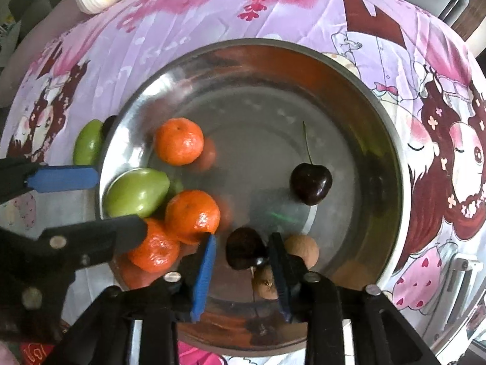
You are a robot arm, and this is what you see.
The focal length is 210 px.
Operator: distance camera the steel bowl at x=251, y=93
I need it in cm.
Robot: Approx. 15.9 centimeters
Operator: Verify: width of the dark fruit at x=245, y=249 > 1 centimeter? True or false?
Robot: True
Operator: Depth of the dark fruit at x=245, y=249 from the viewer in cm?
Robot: Approx. 12.2 centimeters
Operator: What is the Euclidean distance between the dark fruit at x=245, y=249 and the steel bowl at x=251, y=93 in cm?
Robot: Approx. 12.0 centimeters
